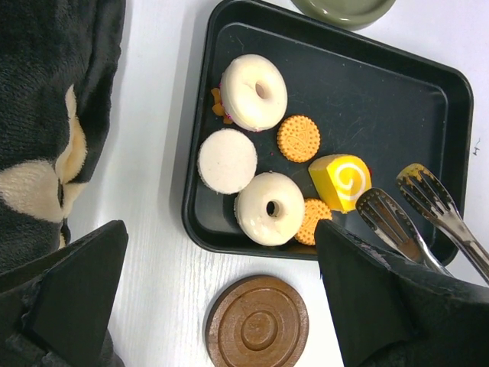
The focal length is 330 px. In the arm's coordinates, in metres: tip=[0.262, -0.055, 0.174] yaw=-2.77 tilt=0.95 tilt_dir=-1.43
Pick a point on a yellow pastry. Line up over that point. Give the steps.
Yellow pastry: at (339, 172)
Where the gripper would land: (168, 210)
Gap right in the image: about 0.164 m
Gap up in the image: about 0.036 m
Image right, in the arm's axes = (cos(yaw), sin(yaw)) = (cos(-2.77), sin(-2.77)) = (-0.932, -0.363)
Image up, in the arm's axes = (-sin(yaw), cos(yaw)) = (0.363, -0.932)
Move = gap right * image right + gap up * image up = 0.164 * (-0.932, -0.363) + 0.036 * (0.363, -0.932) = (-0.140, -0.093) m
Target = tip + move = (0.262, -0.055) + (-0.140, -0.093) = (0.122, -0.148) m
Distance to move = sqrt((-0.140)^2 + (-0.093)^2) = 0.168 m
Already lined up (within 0.02 m)? 0.168 >= 0.02, so no
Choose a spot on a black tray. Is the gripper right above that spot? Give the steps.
Black tray: at (386, 101)
Where the gripper would land: (168, 210)
Gap right in the image: about 0.259 m
Gap up in the image: about 0.124 m
Image right, in the arm's axes = (cos(yaw), sin(yaw)) = (cos(-2.77), sin(-2.77)) = (-0.932, -0.363)
Image up, in the arm's axes = (-sin(yaw), cos(yaw)) = (0.363, -0.932)
Move = gap right * image right + gap up * image up = 0.259 * (-0.932, -0.363) + 0.124 * (0.363, -0.932) = (-0.196, -0.210) m
Target = tip + move = (0.262, -0.055) + (-0.196, -0.210) = (0.066, -0.265) m
Distance to move = sqrt((-0.196)^2 + (-0.210)^2) = 0.287 m
Lined up (within 0.02 m)? 0.287 >= 0.02, so no
